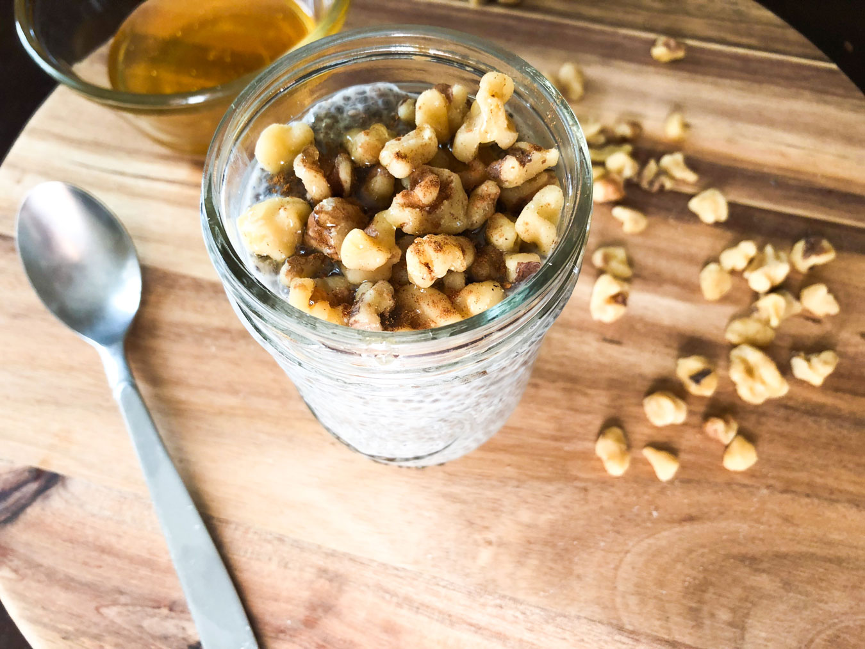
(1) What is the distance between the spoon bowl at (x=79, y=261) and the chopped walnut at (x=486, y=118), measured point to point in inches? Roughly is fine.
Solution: Approximately 5 inches
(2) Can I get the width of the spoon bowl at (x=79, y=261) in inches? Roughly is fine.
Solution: Approximately 1 inch
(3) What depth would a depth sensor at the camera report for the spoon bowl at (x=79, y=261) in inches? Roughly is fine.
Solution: Approximately 10 inches
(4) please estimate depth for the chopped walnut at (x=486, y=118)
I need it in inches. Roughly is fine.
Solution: Approximately 7 inches
